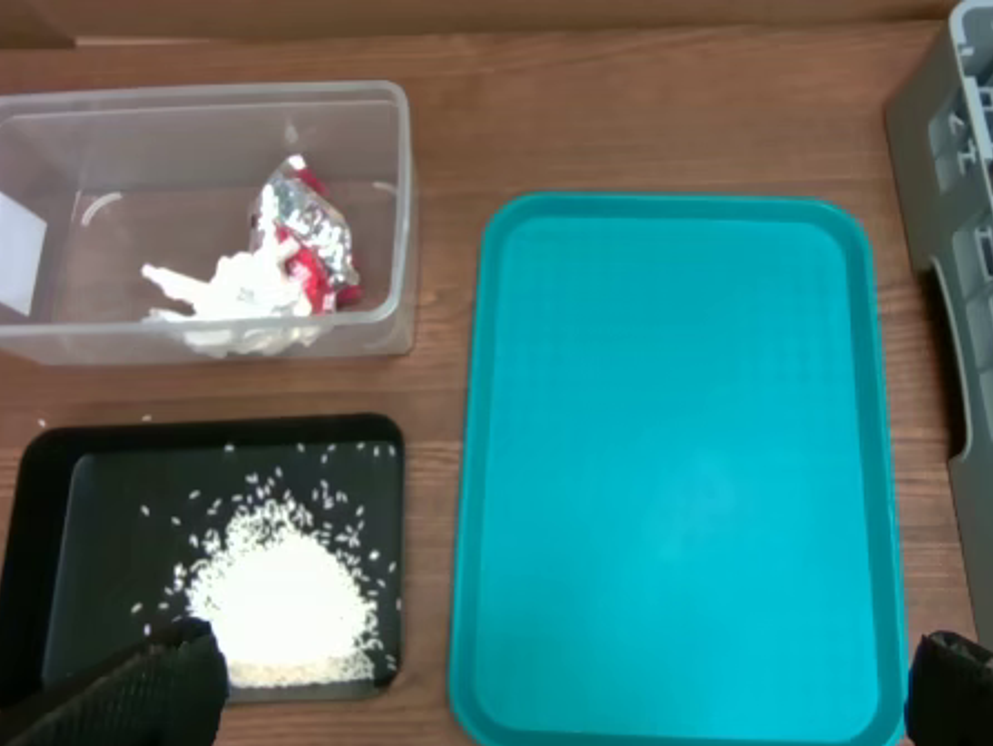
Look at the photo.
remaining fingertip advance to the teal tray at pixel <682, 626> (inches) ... 12.2
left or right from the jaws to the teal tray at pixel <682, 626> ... right
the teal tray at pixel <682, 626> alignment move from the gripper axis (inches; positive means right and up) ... (3.1, -11.2)
